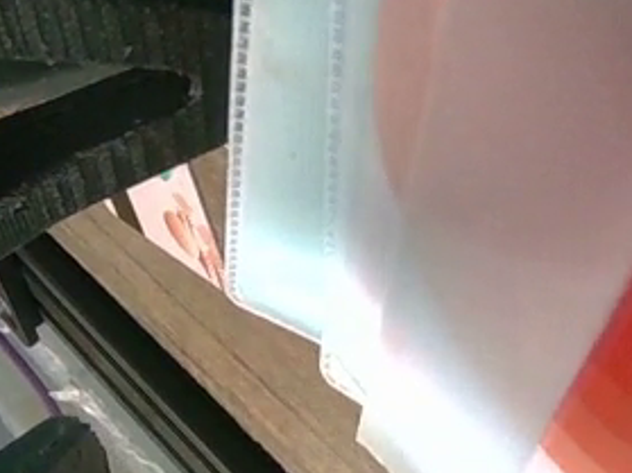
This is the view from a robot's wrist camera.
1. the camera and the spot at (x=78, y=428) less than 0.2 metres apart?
yes
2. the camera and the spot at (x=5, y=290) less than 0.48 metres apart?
yes
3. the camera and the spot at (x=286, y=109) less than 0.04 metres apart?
no
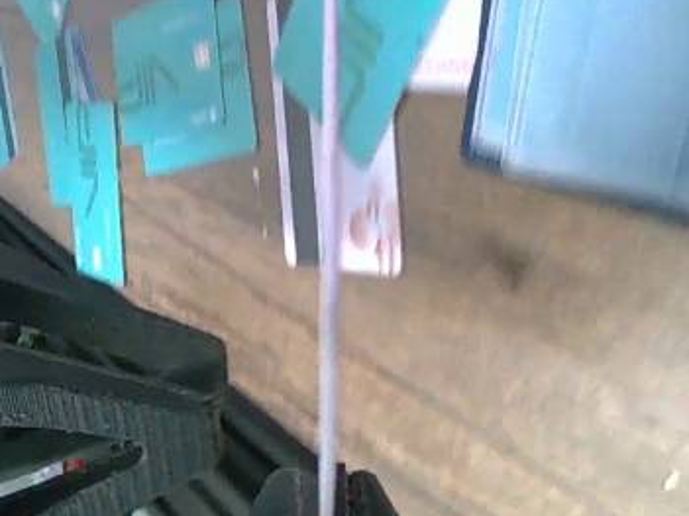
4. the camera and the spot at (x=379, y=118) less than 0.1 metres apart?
no
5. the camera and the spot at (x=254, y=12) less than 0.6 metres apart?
yes
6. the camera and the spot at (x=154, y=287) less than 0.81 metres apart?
yes
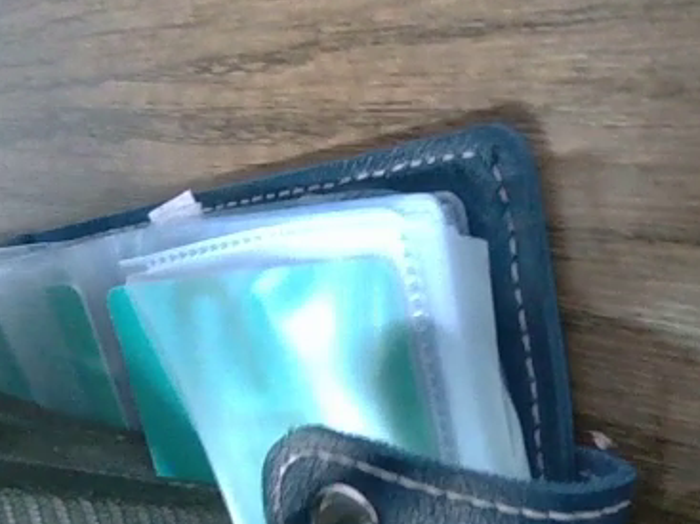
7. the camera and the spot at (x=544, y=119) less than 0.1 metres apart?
yes
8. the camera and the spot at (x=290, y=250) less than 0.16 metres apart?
yes
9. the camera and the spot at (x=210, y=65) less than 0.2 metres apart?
yes
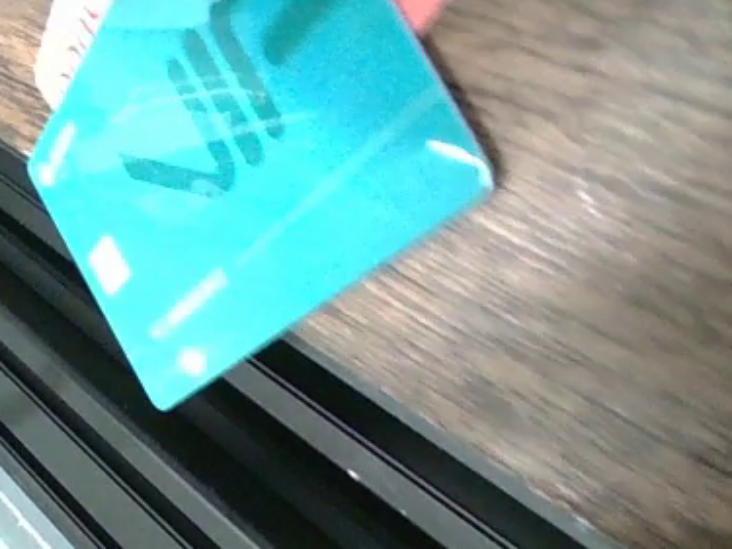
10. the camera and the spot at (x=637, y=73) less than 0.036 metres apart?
no
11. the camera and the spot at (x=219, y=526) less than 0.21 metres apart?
yes
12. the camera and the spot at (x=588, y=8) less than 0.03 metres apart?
no
